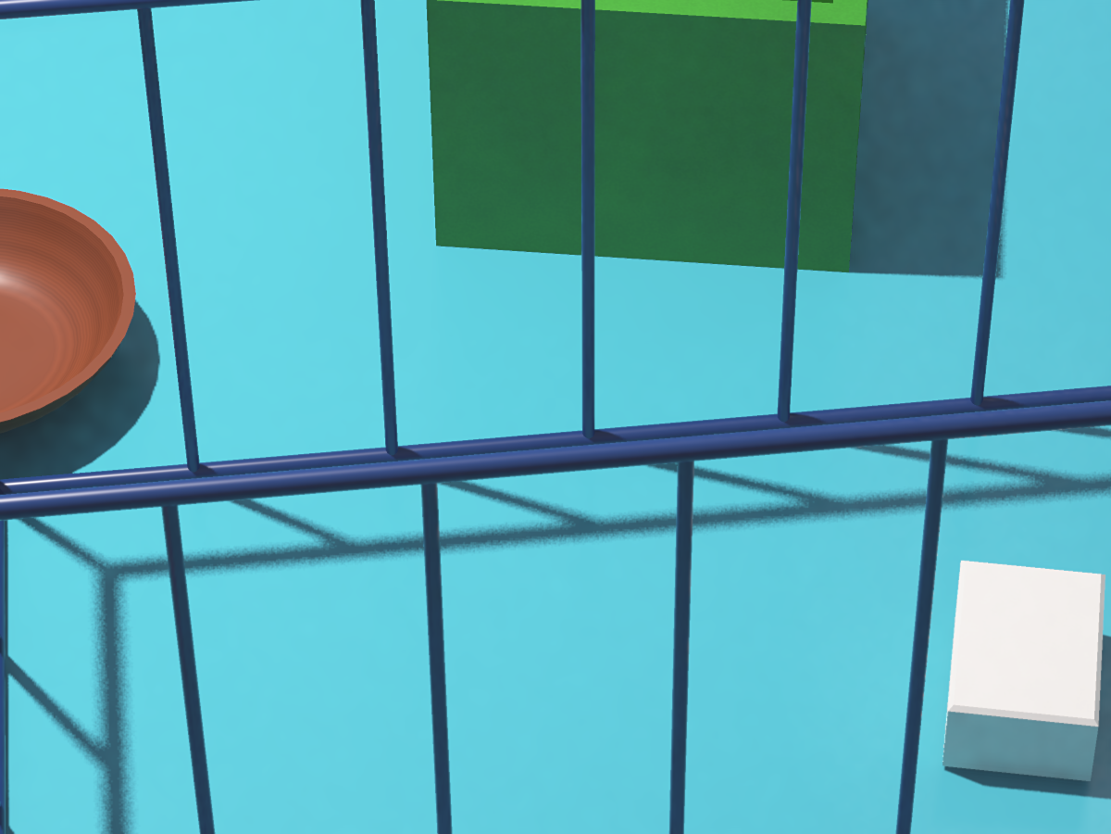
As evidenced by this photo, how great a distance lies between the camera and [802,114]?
78.7 centimetres

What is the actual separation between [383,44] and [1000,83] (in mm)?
167

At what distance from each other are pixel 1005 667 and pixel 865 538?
67 millimetres

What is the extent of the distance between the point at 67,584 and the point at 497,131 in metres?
0.158

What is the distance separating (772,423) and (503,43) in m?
0.112

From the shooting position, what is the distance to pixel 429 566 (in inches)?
25.92

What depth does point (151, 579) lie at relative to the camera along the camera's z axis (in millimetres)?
822

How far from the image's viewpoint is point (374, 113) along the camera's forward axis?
0.773m

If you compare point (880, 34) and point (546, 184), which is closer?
point (546, 184)

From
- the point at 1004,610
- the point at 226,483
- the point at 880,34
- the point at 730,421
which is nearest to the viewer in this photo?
the point at 226,483

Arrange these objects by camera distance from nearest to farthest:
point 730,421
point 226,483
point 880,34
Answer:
point 226,483 → point 730,421 → point 880,34

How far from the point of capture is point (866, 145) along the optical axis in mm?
934

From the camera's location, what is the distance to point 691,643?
0.806 m

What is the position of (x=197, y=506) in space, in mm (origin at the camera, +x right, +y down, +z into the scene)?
(-84, 21, 839)

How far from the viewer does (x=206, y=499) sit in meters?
0.639

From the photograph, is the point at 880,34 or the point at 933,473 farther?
the point at 880,34

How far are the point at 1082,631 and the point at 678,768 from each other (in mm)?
120

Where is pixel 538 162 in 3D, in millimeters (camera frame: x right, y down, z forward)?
(-4, -63, 883)

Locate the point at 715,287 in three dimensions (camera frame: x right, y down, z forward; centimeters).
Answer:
(4.0, -3.2, 89.4)

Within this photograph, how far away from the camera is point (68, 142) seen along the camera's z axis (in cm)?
93.7

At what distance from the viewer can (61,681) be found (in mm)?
799

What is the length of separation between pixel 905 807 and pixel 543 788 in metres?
0.091
